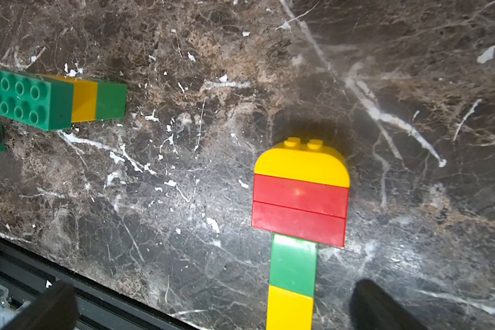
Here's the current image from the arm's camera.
Sideways and up-down adjustment to point the claw at the yellow brick @ (290, 306)?
5.5 cm to the right, 11.1 cm down
In a straight line, how far is the green brick @ (293, 266) from the fingertips?
13.0 cm
Would the hand remain short of the yellow brick @ (290, 306) following a 6 cm forward move along its axis? Write 1 for yes and 0 for no.
1
